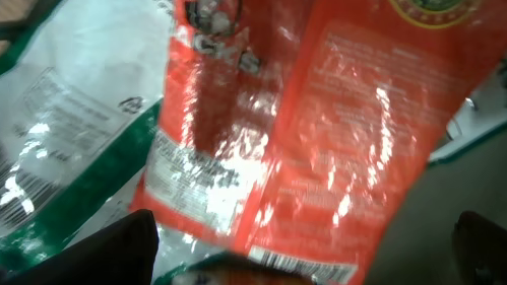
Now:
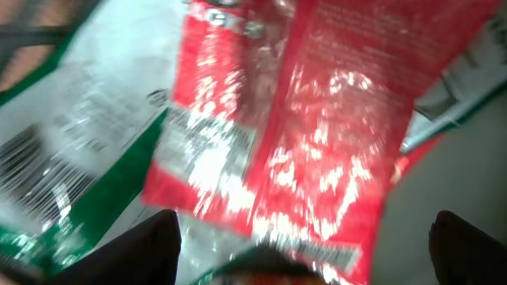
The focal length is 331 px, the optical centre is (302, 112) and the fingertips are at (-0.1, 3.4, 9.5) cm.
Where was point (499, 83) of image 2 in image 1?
[497, 126]
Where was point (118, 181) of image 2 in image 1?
[88, 188]
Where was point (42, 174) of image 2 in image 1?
[2, 182]
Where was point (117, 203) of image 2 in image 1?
[86, 208]
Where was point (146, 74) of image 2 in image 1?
[118, 82]
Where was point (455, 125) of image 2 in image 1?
[437, 164]
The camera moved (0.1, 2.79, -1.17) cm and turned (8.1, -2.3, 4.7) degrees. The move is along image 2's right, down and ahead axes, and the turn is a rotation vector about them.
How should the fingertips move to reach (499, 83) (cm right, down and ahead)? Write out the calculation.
Same point in image 1: (497, 126)
Lens distortion: small
With the camera's turn undone = (497, 126) rotated by (-8.1, 2.3, -4.7) degrees = (520, 157)
Shift in y = 157 − 83 = 74 px
Pixels from centre = 157 − 112 = 45 px
Depth = (focal length × move down − pixels from centre × move ahead) / shift = (331 × 2.79 − 45 × (-1.17)) / 74 = (923.49 − (-52.65)) / 74 = 976.14 / 74 = 13.2 cm
Right of the camera = (x − centre x) × depth / focal length = (499 − 302) × 13.2 / 331 = 7.9 cm
Down from the camera = (y − centre y) × depth / focal length = (83 − 112) × 13.2 / 331 = -1.2 cm
Offset = (right, down, depth) − fingertips = (7.9, -1.2, 13.2) − (-0.1, 3.4, 9.5) = (8.0, -4.6, 3.7) cm
Between the fingers? no
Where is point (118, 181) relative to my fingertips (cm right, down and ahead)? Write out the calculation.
Same point in image 1: (88, 188)
Lens distortion: small
With the camera's turn undone = (88, 188) rotated by (-8.1, 2.3, -4.7) degrees = (106, 254)
Shift in y = 254 − 181 = 73 px
Pixels from centre = 254 − 112 = 142 px
Depth = (focal length × move down − pixels from centre × move ahead) / shift = (331 × 2.79 − 142 × (-1.17)) / 73 = (923.49 − (-166.14)) / 73 = 1089.63 / 73 = 14.9 cm
Right of the camera = (x − centre x) × depth / focal length = (118 − 302) × 14.9 / 331 = -8.3 cm
Down from the camera = (y − centre y) × depth / focal length = (181 − 112) × 14.9 / 331 = 3.1 cm
Offset = (right, down, depth) − fingertips = (-8.3, 3.1, 14.9) − (-0.1, 3.4, 9.5) = (-8.2, -0.3, 5.4) cm
Between the fingers? no
